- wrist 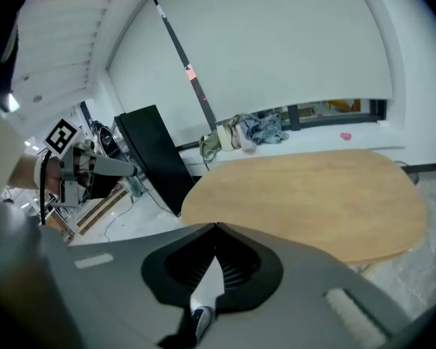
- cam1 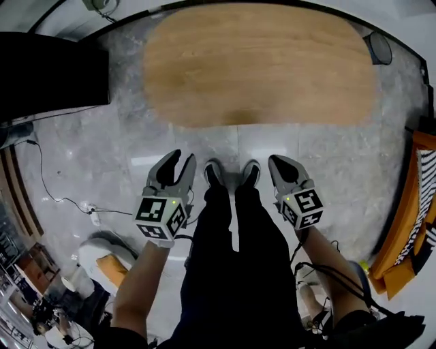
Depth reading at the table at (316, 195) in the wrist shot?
Approximately 301 mm.
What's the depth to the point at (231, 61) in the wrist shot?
Approximately 707 mm.
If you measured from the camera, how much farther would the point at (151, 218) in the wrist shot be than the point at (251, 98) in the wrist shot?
Approximately 393 mm.
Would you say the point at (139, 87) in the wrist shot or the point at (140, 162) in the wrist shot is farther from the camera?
The point at (139, 87) in the wrist shot.
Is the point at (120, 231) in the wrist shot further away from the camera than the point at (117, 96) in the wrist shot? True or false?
False.
